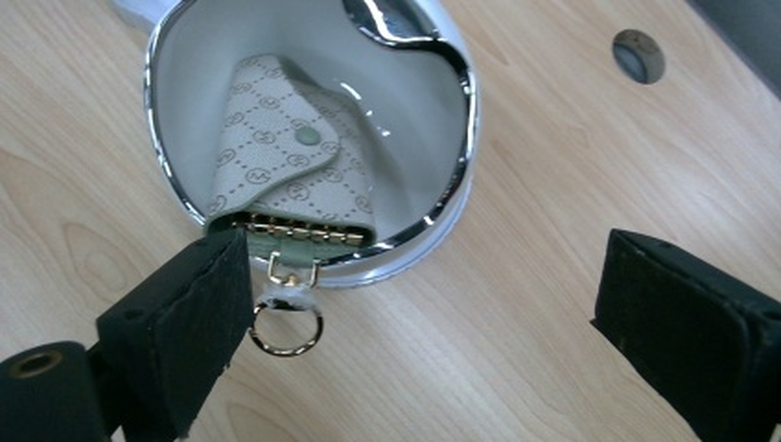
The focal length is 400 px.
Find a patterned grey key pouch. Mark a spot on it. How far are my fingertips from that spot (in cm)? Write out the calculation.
Where the fingertips would meet: at (421, 244), depth ≈ 11.2 cm
Patterned grey key pouch: at (291, 188), depth ≈ 14.9 cm
Forward = object depth - fingertip depth = 14.9 - 11.2 = 3.7 cm
Right of the fingertips ≈ -4.5 cm
Down from the fingertips ≈ -1.8 cm
Total distance = sqrt(forward^2 + right^2 + down^2) = sqrt(3.7^2 + (-4.5)^2 + (-1.8)^2) = 6.1 cm
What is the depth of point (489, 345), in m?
0.239
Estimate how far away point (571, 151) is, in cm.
28.4
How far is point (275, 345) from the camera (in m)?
0.213
